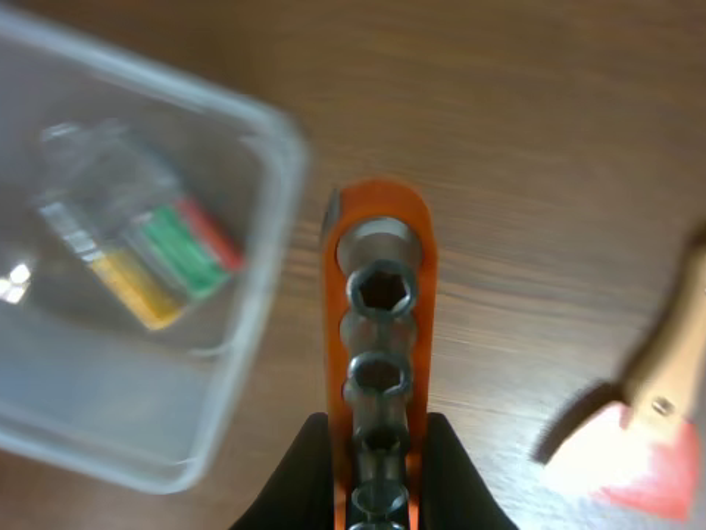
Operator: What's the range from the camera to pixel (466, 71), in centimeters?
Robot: Approx. 26.6 centimeters.
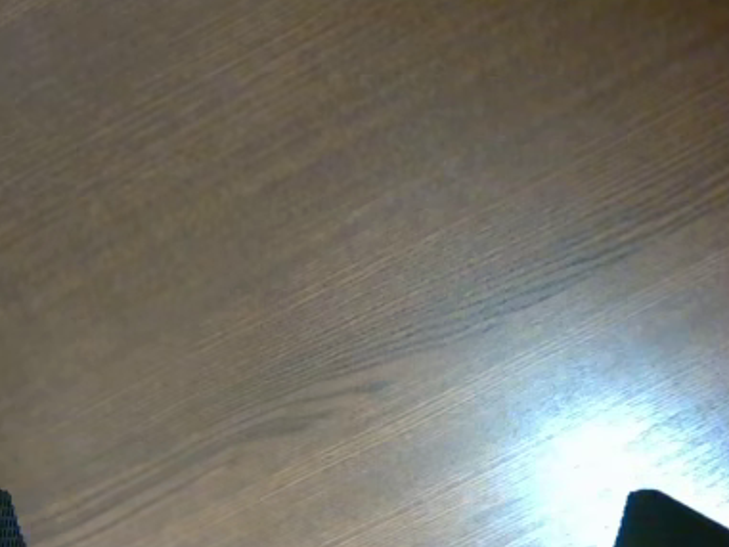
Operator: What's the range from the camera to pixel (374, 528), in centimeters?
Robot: Approx. 36.8 centimeters.
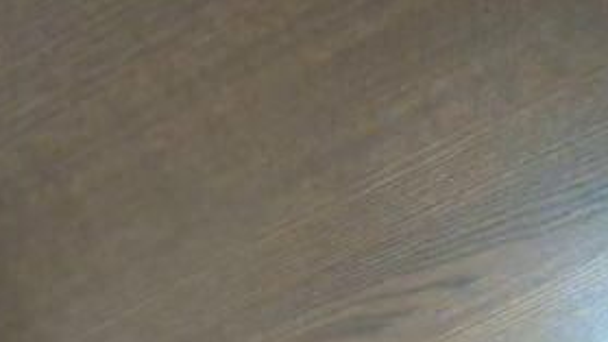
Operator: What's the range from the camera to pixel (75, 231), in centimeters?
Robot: Approx. 37.1 centimeters.
